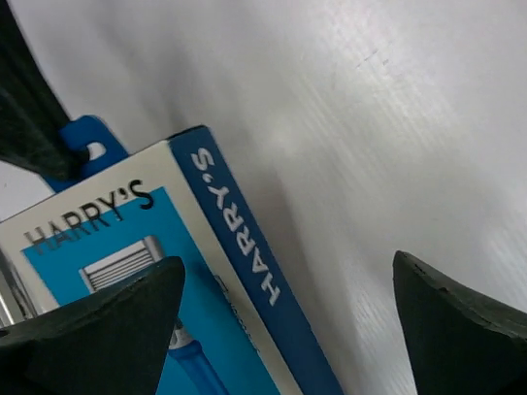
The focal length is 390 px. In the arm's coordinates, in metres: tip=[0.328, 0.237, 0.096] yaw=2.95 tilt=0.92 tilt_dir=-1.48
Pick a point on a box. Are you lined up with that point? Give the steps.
Box: pixel (247, 375)
Spot straight below the gripper: (336, 245)
Gap right in the image: about -0.023 m
Gap up in the image: about -0.051 m
Image right, in the arm's axes = (cos(yaw), sin(yaw)) = (cos(2.95), sin(2.95)) = (-0.982, 0.190)
Image up, in the arm's axes = (-sin(yaw), cos(yaw)) = (-0.190, -0.982)
Move = gap right * image right + gap up * image up = -0.023 * (-0.982, 0.190) + (-0.051) * (-0.190, -0.982) = (0.032, 0.046) m
New position = tip + move = (0.328, 0.237) + (0.032, 0.046) = (0.360, 0.283) m
Length of the move = sqrt(0.032^2 + 0.046^2) = 0.056 m
Lined up (within 0.02 m)? 0.056 >= 0.02, so no
